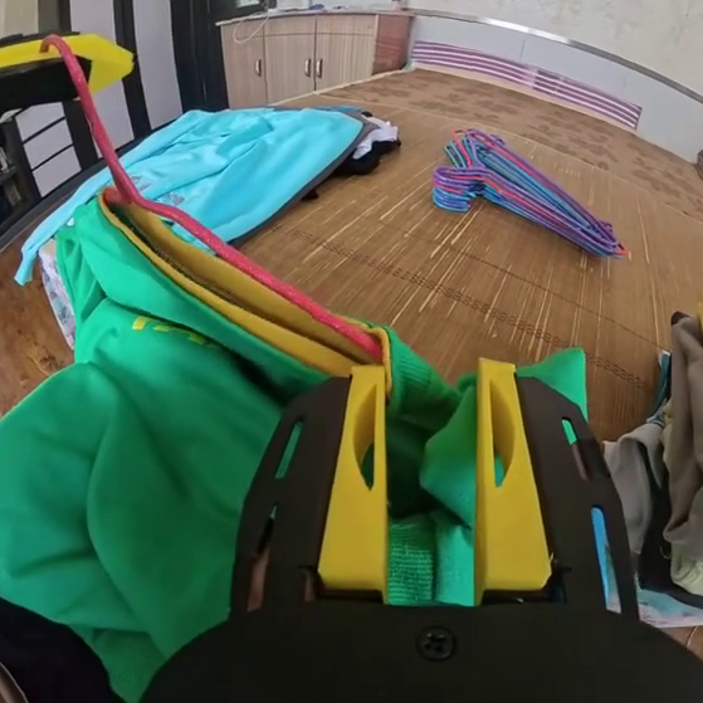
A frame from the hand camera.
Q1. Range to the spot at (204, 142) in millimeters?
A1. 892 mm

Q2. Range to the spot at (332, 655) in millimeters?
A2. 42 mm

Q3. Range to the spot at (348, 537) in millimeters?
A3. 66 mm

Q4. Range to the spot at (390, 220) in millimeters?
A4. 641 mm

